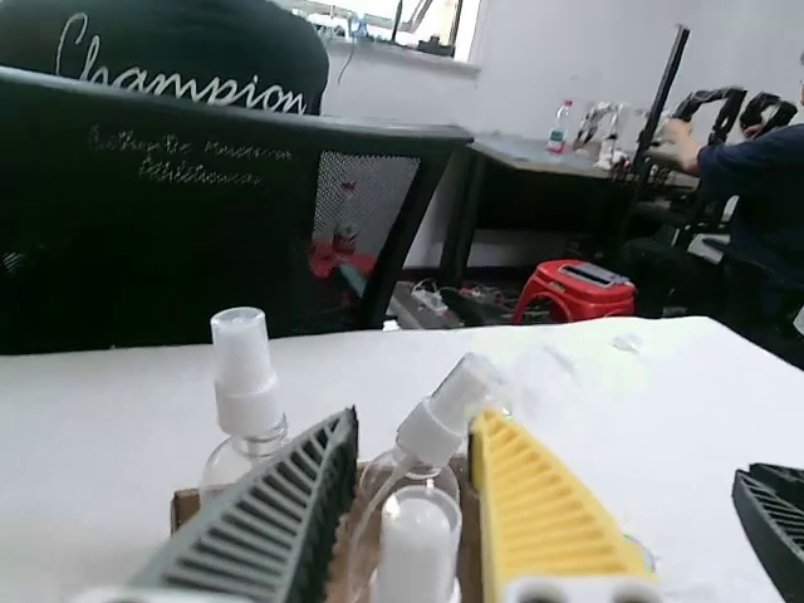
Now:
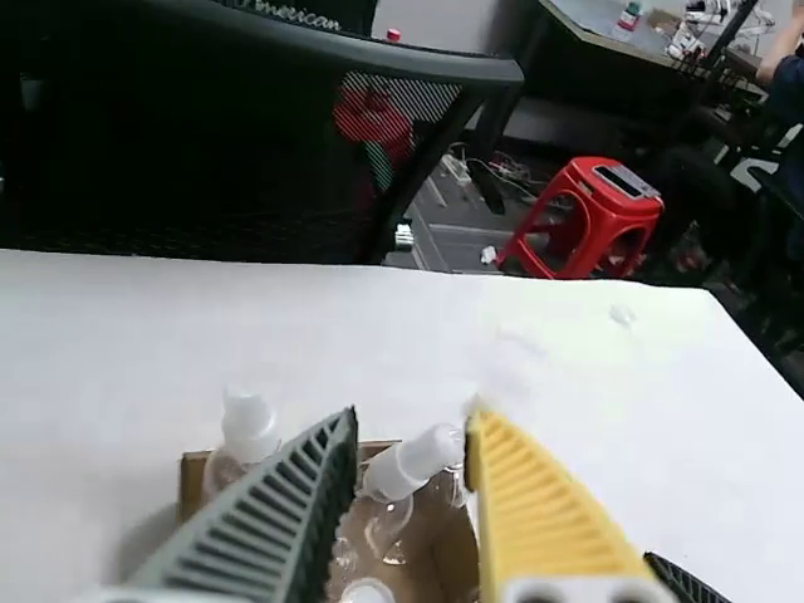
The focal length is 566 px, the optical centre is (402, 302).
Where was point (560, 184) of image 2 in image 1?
[532, 289]
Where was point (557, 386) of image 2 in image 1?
[586, 411]
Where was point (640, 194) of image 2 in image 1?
[609, 282]
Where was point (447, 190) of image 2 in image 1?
[427, 321]
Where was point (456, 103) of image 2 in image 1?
[418, 177]
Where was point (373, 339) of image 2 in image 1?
[380, 390]
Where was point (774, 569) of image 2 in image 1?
out of view
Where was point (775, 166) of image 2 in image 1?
[727, 237]
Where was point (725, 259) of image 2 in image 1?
hidden
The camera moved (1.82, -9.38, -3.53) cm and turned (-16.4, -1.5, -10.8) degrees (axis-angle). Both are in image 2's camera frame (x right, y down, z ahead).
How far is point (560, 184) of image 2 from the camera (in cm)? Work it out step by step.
In image 1: (532, 289)
Lens distortion: small
With the camera's turn undone = (532, 289) rotated by (16.4, 1.5, 10.8) degrees = (570, 150)
Parallax in y = 150 - 184 = -34 px
Pixels from centre = 150 - 302 = -152 px
Depth = (focal length * move down - pixels from centre * move ahead) / parallax = (566 * (-9.38) - (-152) * (-3.53)) / (-34) = (-5309.08 - 536.56) / (-34) = -5845.64 / (-34) = 171.9 cm
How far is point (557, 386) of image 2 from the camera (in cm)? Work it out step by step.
In image 1: (586, 411)
Lens distortion: small
With the camera's turn undone = (586, 411) rotated by (16.4, 1.5, 10.8) degrees = (590, 282)
Parallax in y = 282 - 386 = -104 px
Pixels from centre = 282 - 302 = -20 px
Depth = (focal length * move down - pixels from centre * move ahead) / parallax = (566 * (-9.38) - (-20) * (-3.53)) / (-104) = (-5309.08 - 70.6) / (-104) = -5379.68 / (-104) = 51.7 cm
